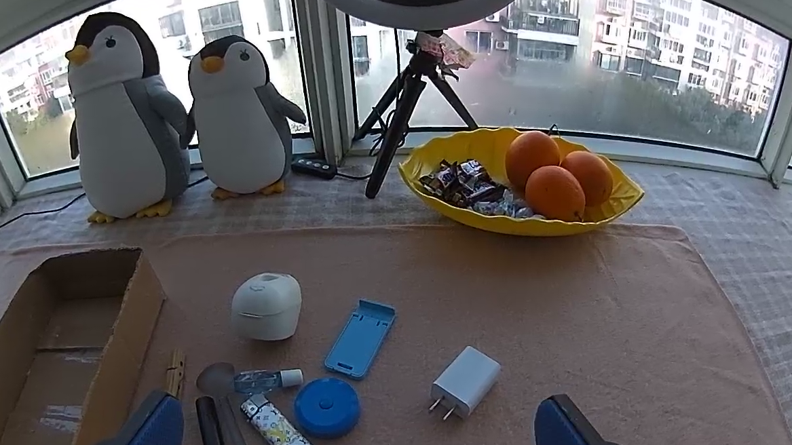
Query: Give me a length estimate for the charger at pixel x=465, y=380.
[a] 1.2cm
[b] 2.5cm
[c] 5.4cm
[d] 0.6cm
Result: c
